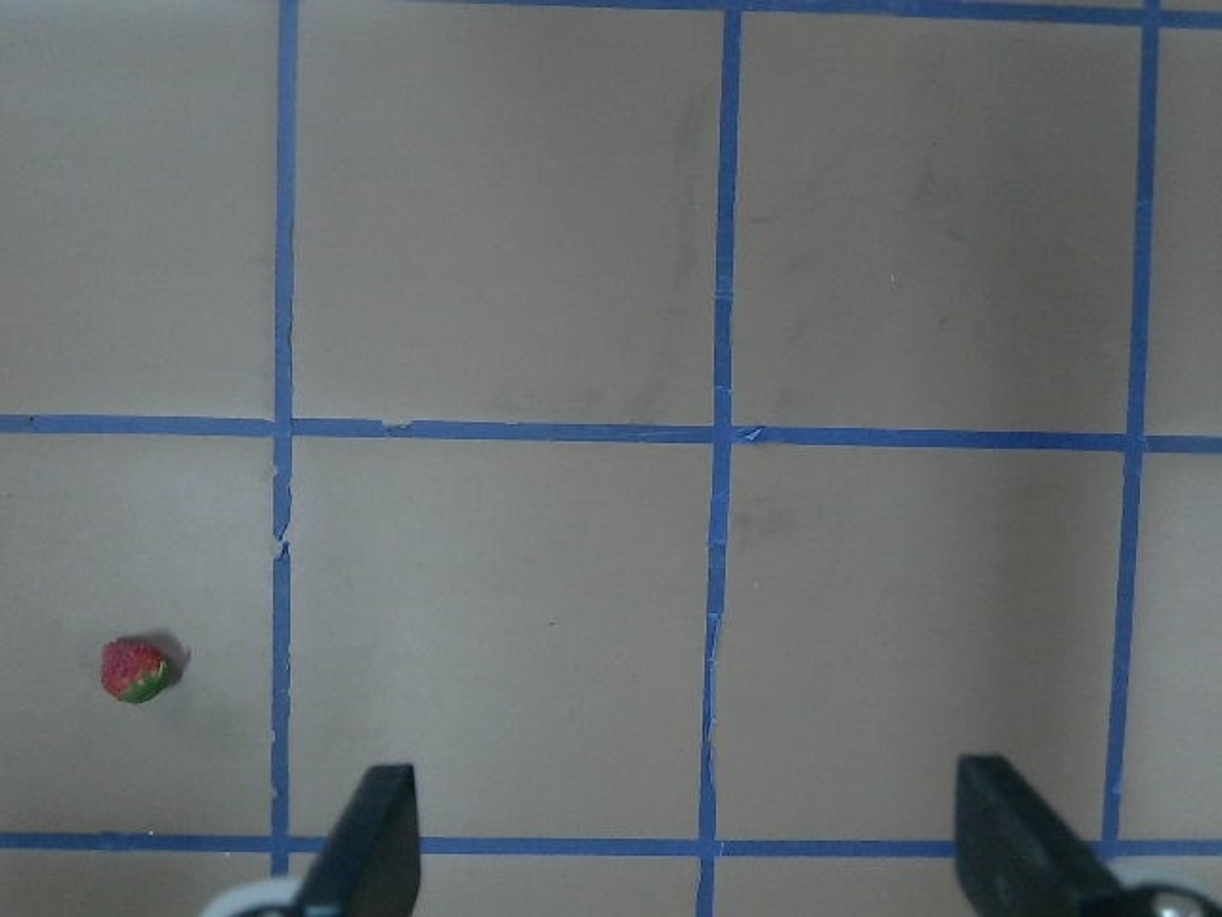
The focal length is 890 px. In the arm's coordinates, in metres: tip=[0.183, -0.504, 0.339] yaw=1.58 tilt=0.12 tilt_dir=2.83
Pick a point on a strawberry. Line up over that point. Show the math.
Strawberry: pixel (134, 663)
Spot straight below the gripper: (620, 570)
Offset right in the image ~ -0.261 m
Offset up in the image ~ -0.041 m
Image right, in the arm's axes = (cos(yaw), sin(yaw)) = (cos(1.58), sin(1.58)) = (-0.009, 1.000)
Image up, in the arm's axes = (-sin(yaw), cos(yaw)) = (-1.000, -0.009)
Move = offset right * image right + offset up * image up = -0.261 * (-0.009, 1.000) + (-0.041) * (-1.000, -0.009) = (0.043, -0.261) m
Goal = tip + move = (0.183, -0.504) + (0.043, -0.261) = (0.226, -0.765) m
Length of the move = sqrt(0.043**2 + (-0.261)**2) = 0.265 m
Already lined up (within 0.02 m)? 0.265 >= 0.02, so no
